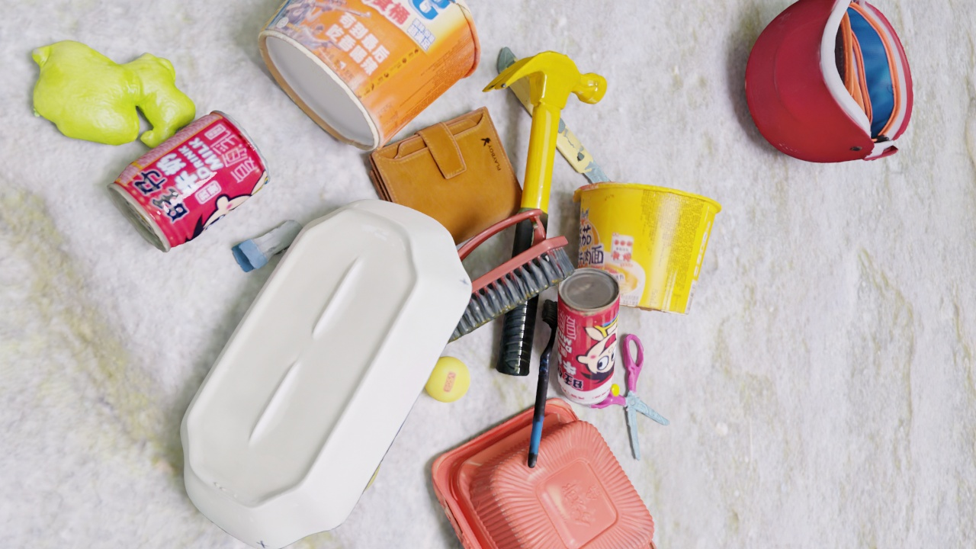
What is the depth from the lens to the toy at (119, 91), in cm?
50.4
